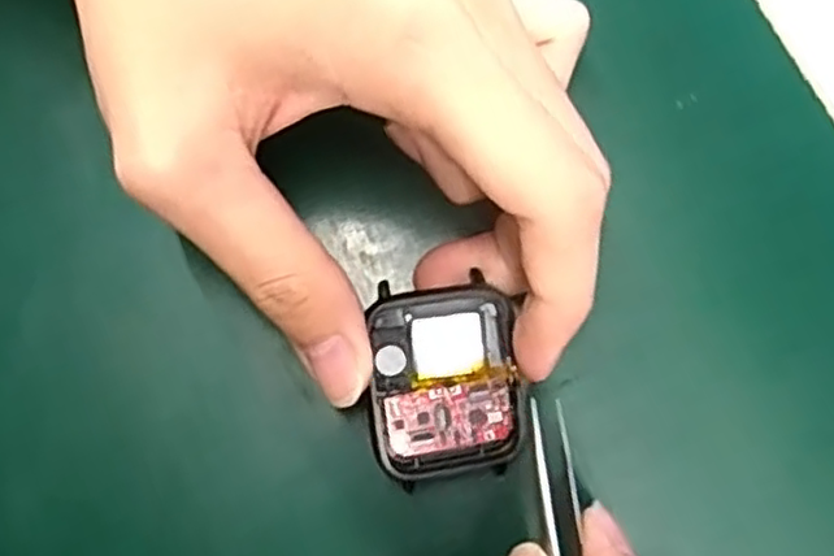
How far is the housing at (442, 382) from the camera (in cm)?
19.9
